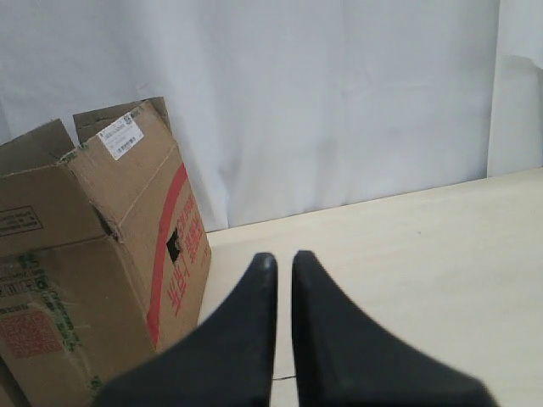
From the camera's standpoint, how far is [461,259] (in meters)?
0.54

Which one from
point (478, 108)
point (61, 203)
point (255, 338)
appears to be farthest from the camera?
point (478, 108)

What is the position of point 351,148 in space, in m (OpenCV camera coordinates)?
(0.135, -0.065, 0.697)

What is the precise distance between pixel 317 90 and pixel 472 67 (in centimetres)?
25.0

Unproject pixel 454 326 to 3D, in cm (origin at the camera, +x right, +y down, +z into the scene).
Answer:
(18.7, 14.1, 42.8)

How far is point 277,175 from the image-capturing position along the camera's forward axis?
702mm

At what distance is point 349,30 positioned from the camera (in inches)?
24.51

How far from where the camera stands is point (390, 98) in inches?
26.39

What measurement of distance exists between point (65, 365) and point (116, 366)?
1.90 inches

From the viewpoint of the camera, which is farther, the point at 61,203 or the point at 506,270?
the point at 506,270

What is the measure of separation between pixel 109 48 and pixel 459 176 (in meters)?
0.60

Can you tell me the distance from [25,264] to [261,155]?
395 millimetres

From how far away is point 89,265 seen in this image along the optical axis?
0.36 m

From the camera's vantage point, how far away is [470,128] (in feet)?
2.32

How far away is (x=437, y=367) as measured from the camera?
6.2 cm

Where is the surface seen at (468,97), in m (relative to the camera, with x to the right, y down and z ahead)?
(0.323, -0.147, 0.686)

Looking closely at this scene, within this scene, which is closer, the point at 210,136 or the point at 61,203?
the point at 61,203

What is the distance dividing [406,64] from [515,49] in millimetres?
169

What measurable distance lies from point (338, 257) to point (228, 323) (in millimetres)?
513

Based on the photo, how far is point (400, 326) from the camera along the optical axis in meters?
0.44

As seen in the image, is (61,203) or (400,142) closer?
(61,203)

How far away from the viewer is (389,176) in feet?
2.38

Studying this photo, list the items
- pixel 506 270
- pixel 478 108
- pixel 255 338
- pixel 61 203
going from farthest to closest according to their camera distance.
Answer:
1. pixel 478 108
2. pixel 506 270
3. pixel 61 203
4. pixel 255 338
